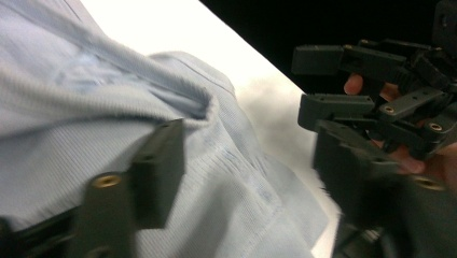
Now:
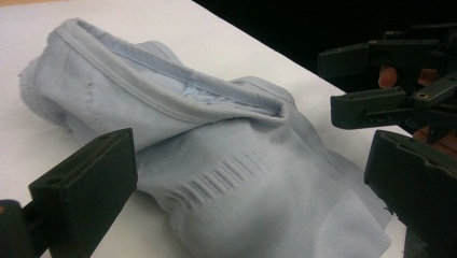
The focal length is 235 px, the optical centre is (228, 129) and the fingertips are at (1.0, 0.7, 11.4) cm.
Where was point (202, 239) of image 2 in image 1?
out of view
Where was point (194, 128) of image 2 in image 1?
[55, 125]
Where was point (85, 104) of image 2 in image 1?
out of view
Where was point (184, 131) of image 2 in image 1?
[37, 129]
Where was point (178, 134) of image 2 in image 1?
[27, 133]
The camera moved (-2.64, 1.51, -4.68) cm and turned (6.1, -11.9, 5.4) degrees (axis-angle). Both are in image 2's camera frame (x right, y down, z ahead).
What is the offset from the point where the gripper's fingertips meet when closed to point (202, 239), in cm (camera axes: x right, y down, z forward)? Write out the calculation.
Same point in image 1: out of view, so can't triangulate
Depth ≈ 13.0 cm
Right of the camera = (x - centre x) · depth / focal length = (202 - 228) · 13.0 / 235 = -1.4 cm
Down from the camera = (y - centre y) · depth / focal length = (239 - 129) · 13.0 / 235 = 6.1 cm
From the fingertips = (right, down, depth) - fingertips = (-1.4, 6.1, 13.0) - (1.0, 0.7, 11.4) = (-2.4, 5.4, 1.6) cm
Between the fingers? no
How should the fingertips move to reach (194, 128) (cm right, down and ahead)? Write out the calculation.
Same point in image 1: (55, 125)
Lens distortion: small
Without the rotation = (55, 125) rotated by (-6.1, 11.9, -5.4) degrees = (122, 162)
Shift in x = 122 - 194 = -72 px
Pixels from centre = 122 - 228 = -106 px
Depth = (focal length · move right - pixels from centre · move ahead) / shift = (235 · (-2.64) - (-106) · (-4.68)) / (-72) = (-620.4 - 496.08) / (-72) = -1116.48 / (-72) = 15.5 cm
Right of the camera = (x - centre x) · depth / focal length = (194 - 228) · 15.5 / 235 = -2.2 cm
Down from the camera = (y - centre y) · depth / focal length = (128 - 129) · 15.5 / 235 = -0.1 cm
From the fingertips = (right, down, depth) - fingertips = (-2.2, -0.1, 15.5) - (1.0, 0.7, 11.4) = (-3.2, -0.8, 4.1) cm
Between the fingers? no
